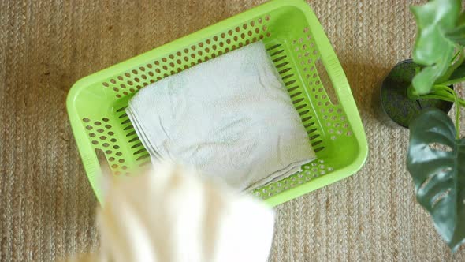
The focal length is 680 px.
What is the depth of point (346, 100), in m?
1.048
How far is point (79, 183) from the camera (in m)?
1.170
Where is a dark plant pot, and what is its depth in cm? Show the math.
Pixel: (399, 99)
Opposite edges: (376, 88), (447, 112)
Span in pixels = √((447 − 376)² + (112 − 88)²) = 75 px
Real span ≈ 12.5 cm
Distance from the camera = focal length × real span ÷ span in pixels = 680 × 12.5 ÷ 75 = 113.3 cm
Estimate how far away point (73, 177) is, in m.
1.170
